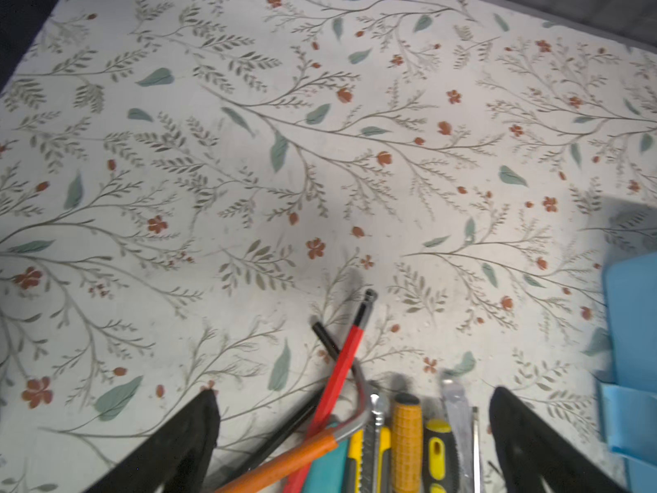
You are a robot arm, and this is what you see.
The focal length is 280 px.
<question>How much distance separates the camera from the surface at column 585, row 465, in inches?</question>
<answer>It's about 2.3 in away.</answer>
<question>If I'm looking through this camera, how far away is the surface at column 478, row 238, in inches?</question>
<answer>Maybe 9.7 in.</answer>
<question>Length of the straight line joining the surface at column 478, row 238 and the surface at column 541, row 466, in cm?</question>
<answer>About 20.9 cm.</answer>
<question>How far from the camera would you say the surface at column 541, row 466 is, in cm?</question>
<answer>About 6.5 cm.</answer>
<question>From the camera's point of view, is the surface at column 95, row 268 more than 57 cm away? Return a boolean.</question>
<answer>false</answer>
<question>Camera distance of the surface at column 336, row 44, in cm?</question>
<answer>Somewhere near 29.3 cm.</answer>
